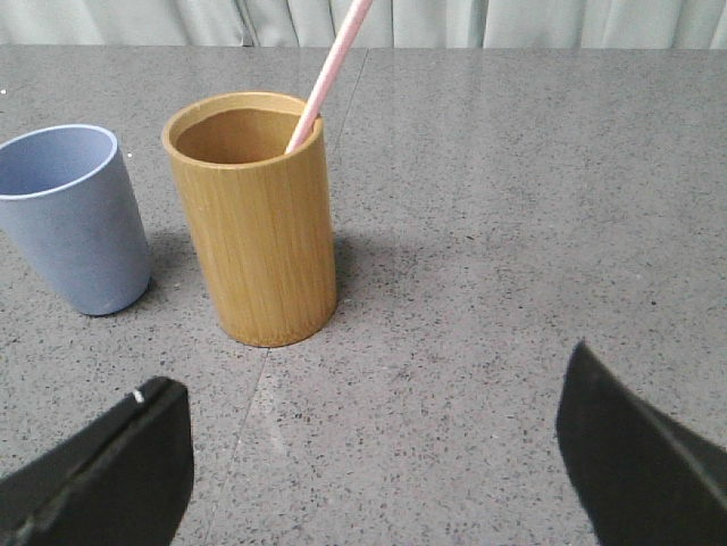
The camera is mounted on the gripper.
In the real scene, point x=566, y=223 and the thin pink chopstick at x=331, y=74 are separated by 22.9 cm, point to point.
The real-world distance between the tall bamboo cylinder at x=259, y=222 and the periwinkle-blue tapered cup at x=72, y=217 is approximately 11.1 cm.
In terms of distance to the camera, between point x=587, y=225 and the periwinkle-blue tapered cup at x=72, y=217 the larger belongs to point x=587, y=225.
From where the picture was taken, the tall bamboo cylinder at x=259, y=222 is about 28.3 cm away.
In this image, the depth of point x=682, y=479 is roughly 7.4 cm.
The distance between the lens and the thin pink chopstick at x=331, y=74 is 28.5 cm.
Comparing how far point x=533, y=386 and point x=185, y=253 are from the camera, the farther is point x=185, y=253.
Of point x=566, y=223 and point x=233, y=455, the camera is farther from point x=566, y=223.
